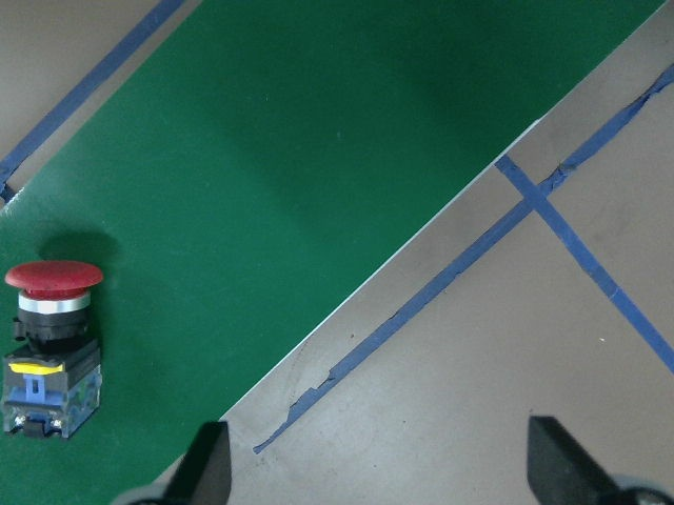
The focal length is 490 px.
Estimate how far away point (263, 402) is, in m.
0.323
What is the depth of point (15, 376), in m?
0.216
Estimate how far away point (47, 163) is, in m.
0.228
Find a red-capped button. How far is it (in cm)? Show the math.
Position in the image: (45, 279)
Edge pixels: (54, 261), (54, 299)
Apparent span = 299 - 261 = 38 px
Real span ≈ 1.8 cm
Distance from the camera = focal length · real span / apparent span = 490 · 1.8 / 38 = 23.2 cm
